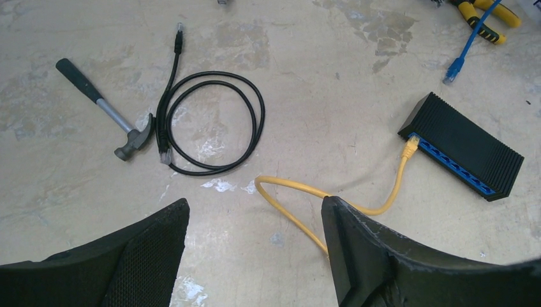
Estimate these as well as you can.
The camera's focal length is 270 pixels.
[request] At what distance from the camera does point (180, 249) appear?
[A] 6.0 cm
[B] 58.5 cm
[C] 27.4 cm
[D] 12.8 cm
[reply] D
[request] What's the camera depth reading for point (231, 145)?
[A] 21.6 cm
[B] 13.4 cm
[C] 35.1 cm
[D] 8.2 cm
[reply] C
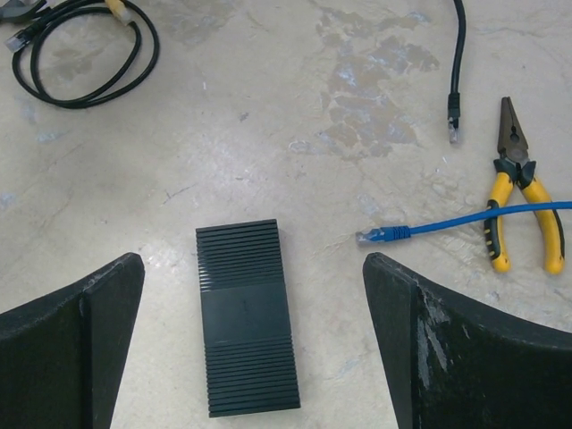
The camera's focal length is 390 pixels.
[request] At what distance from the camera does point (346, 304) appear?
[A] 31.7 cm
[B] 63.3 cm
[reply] A
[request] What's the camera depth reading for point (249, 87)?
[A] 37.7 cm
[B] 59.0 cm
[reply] A
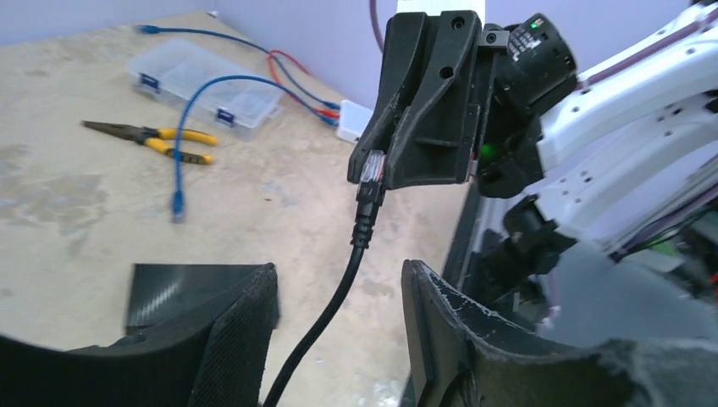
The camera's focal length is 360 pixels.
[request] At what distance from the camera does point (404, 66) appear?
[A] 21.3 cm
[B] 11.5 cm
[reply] A
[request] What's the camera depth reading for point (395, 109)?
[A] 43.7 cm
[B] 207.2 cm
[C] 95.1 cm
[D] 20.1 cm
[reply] D
